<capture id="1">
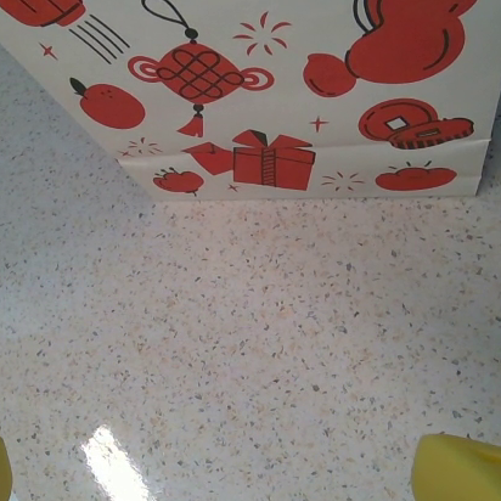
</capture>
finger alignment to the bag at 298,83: 4.0 centimeters to the right, then 5.8 centimeters up.
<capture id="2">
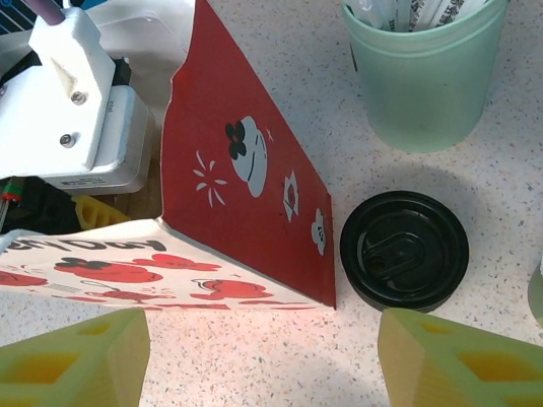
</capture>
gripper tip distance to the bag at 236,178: 9.2 centimeters.
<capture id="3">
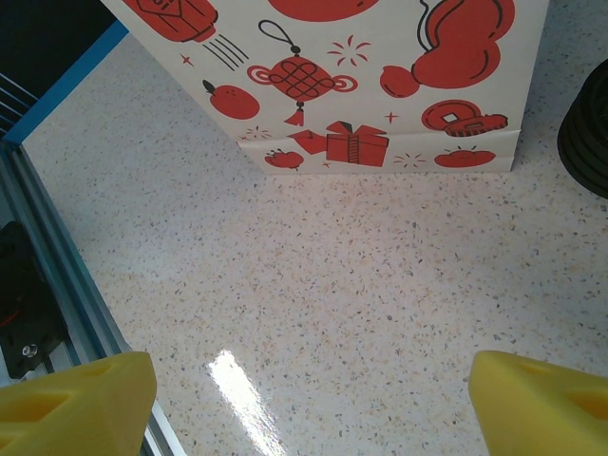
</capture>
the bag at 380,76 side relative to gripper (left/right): Right.
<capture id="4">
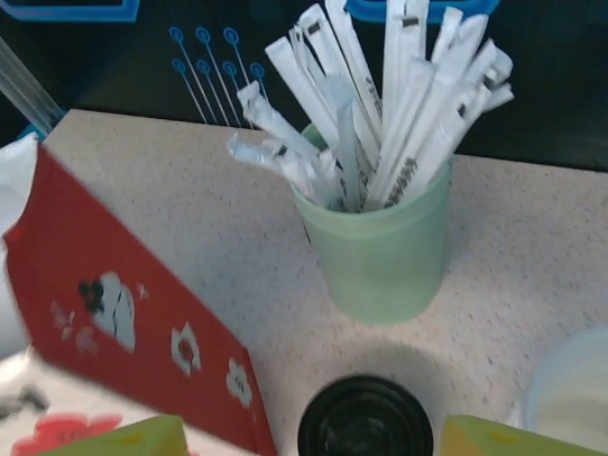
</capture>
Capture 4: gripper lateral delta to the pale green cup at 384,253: 5.0 centimeters to the right.
